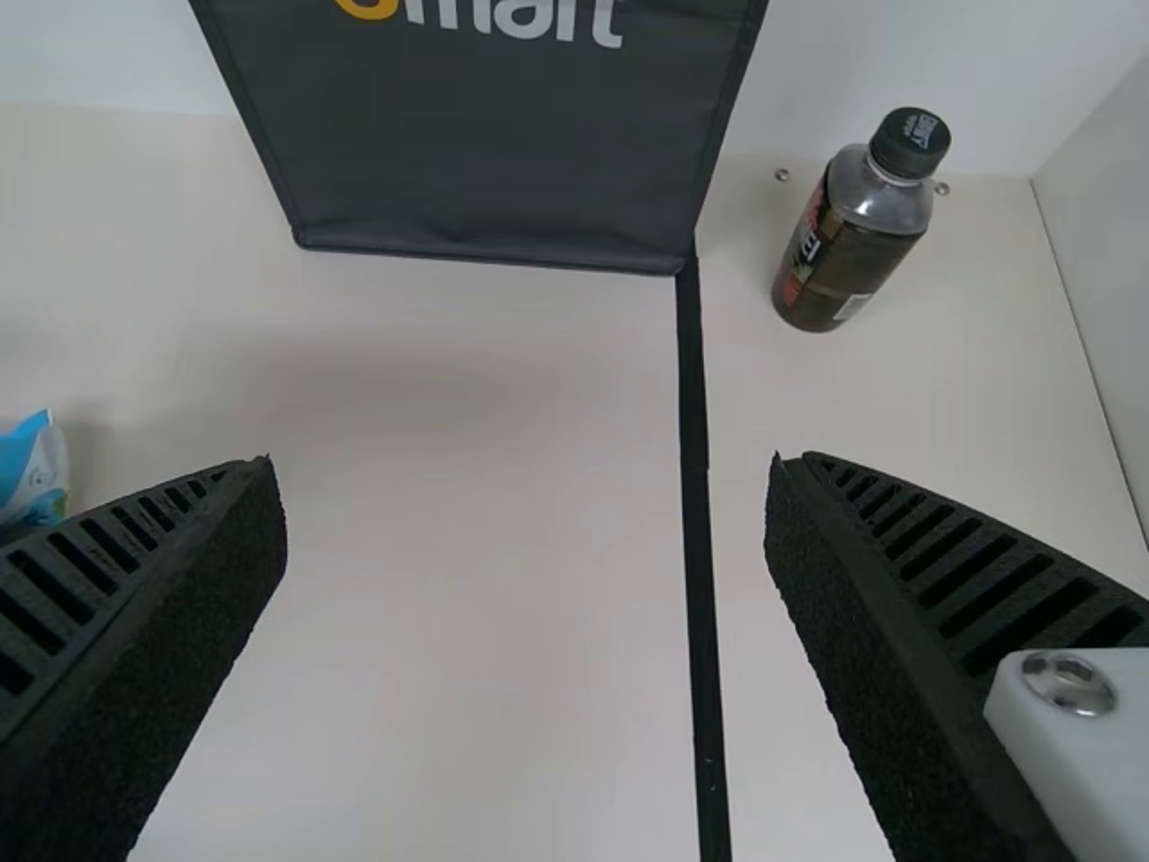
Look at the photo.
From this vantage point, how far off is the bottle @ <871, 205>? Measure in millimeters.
~424 millimeters
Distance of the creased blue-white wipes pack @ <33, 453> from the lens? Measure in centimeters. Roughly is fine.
~41 centimeters
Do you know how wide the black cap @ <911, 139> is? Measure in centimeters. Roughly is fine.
~4 centimeters
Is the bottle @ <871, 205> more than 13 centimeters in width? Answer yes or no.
no
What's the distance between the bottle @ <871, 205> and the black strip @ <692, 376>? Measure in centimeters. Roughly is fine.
~16 centimeters
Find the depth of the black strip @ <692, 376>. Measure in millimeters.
~505 millimeters
